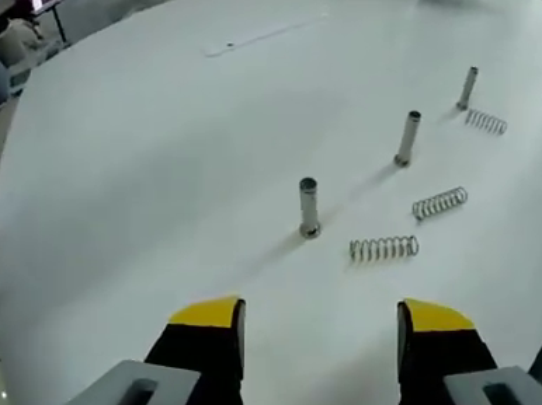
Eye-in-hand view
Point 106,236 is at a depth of 264 mm.
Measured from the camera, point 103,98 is 433 mm away.
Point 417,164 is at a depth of 262 mm.
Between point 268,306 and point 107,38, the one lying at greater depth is point 107,38.
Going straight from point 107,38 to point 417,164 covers 867 mm.
